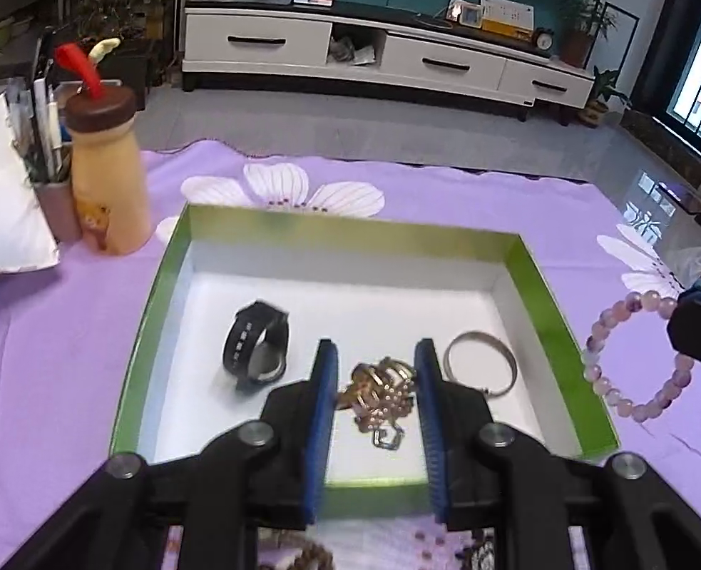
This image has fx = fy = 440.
Measured from the camera, the farther of the pen cup at pixel (49, 200) and the green box at pixel (145, 329) is the pen cup.
As the crow flies, the pen cup at pixel (49, 200) to the green box at pixel (145, 329) is 7.9 inches.
Along the camera's viewing axis, point (394, 2) is 70.5 inches out.
Seen from the camera, point (411, 322) lies further off than point (638, 475) by about 11.8 inches.
